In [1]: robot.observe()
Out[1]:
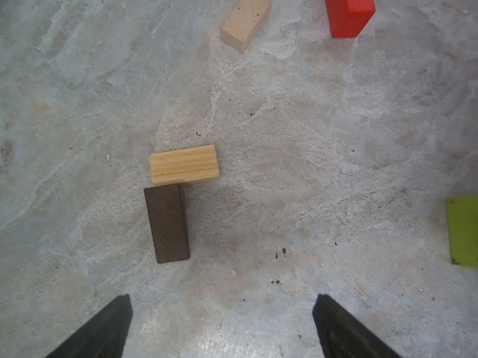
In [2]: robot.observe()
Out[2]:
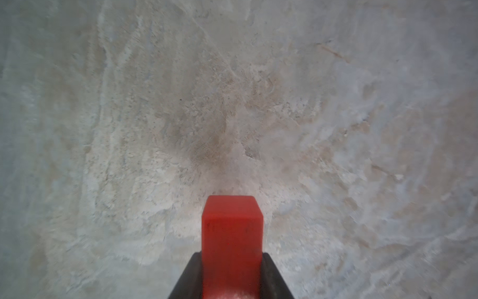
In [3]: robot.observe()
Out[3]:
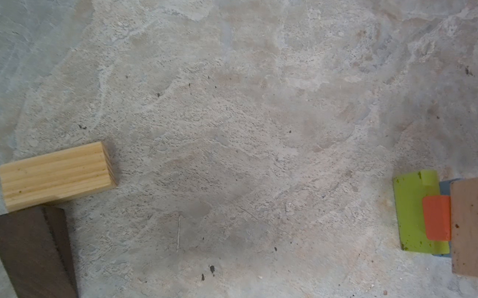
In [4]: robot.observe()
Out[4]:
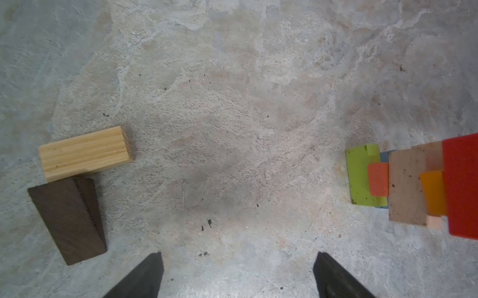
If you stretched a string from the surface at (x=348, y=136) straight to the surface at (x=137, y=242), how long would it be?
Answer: ~0.248 meters
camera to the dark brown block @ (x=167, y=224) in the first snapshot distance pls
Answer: ~0.166 meters
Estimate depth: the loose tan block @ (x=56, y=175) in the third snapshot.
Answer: ~0.159 meters
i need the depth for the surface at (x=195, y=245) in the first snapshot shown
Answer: ~0.178 meters
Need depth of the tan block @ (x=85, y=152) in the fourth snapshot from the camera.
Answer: ~0.150 meters
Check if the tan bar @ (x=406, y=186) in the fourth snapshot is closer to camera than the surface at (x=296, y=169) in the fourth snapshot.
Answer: Yes
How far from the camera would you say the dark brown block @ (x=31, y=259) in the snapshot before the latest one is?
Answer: ~0.143 meters
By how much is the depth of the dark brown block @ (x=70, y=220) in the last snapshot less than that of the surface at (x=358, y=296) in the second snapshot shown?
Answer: 0.035 meters
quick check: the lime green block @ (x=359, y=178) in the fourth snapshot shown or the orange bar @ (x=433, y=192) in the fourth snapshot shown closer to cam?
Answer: The orange bar
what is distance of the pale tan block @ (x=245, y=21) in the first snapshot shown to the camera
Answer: ~0.222 meters
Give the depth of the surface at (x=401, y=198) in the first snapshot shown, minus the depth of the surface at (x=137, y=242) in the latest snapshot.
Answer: 0.055 meters
